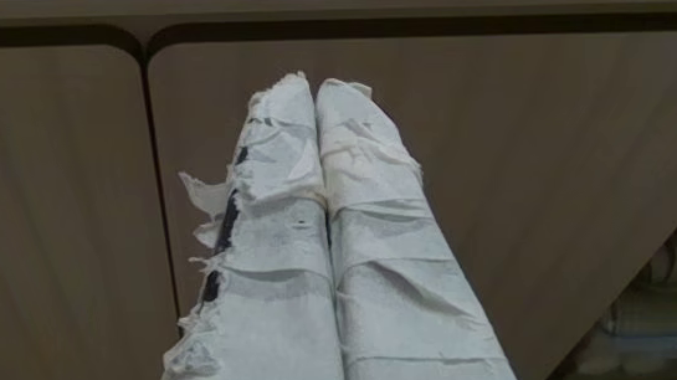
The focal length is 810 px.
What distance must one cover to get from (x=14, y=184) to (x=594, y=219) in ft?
1.493

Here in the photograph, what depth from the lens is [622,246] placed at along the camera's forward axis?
28.87 inches

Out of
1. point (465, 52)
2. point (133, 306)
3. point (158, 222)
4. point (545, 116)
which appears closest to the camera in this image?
point (465, 52)

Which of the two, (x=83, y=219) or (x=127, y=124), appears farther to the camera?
(x=83, y=219)

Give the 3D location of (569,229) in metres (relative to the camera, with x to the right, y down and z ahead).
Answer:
(0.186, 0.031, 0.694)

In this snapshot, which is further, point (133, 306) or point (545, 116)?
point (133, 306)

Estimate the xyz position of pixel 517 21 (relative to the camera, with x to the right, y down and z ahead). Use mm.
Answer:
(103, -100, 488)

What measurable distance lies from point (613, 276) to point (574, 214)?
0.445 feet

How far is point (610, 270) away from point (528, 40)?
34.6 centimetres

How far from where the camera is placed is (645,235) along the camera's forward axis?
71.7cm

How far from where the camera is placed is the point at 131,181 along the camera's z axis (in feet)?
1.864

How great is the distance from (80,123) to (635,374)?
0.950 m

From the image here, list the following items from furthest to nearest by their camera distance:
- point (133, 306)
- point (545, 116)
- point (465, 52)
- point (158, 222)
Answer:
point (133, 306)
point (158, 222)
point (545, 116)
point (465, 52)

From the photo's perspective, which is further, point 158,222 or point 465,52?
point 158,222

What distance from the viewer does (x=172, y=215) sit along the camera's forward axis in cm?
61.2

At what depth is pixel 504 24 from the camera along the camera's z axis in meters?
0.487

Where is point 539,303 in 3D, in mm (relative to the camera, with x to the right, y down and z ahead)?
(191, 109, 817)

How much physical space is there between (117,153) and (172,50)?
0.360 ft

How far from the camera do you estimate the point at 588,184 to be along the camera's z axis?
0.639 metres

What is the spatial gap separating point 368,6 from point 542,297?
44.4 centimetres

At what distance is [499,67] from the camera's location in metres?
0.510

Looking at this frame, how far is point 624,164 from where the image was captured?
2.033 feet

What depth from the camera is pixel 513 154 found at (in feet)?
1.953
